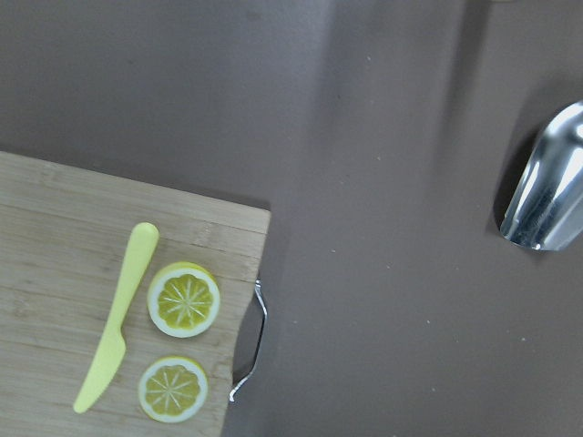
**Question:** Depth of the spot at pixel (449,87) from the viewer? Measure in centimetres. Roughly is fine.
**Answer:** Around 40 cm

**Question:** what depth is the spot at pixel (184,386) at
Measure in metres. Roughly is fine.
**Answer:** Around 0.36 m

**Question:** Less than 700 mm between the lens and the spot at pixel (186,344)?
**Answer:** Yes

